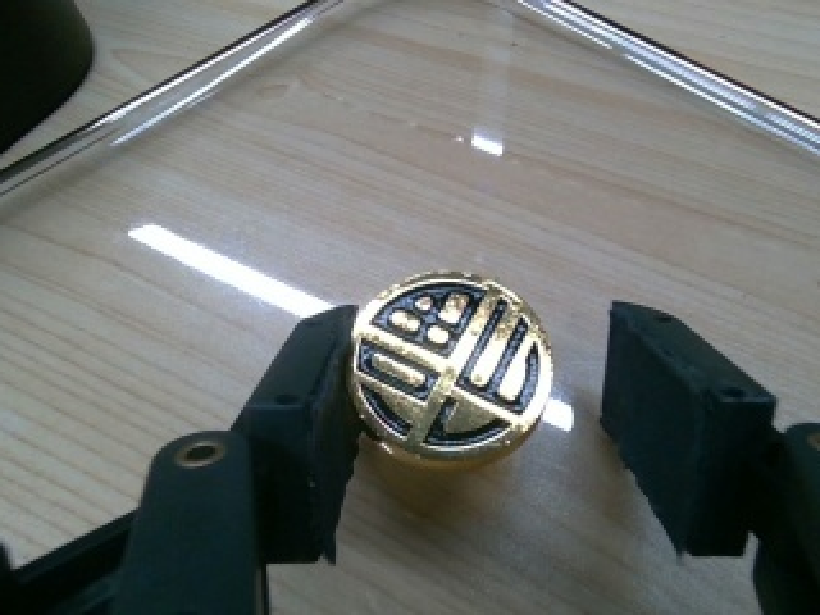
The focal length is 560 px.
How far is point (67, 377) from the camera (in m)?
0.120
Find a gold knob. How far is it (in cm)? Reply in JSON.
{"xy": [452, 377], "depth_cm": 8.1}
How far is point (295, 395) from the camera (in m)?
0.068
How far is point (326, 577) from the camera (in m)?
0.098
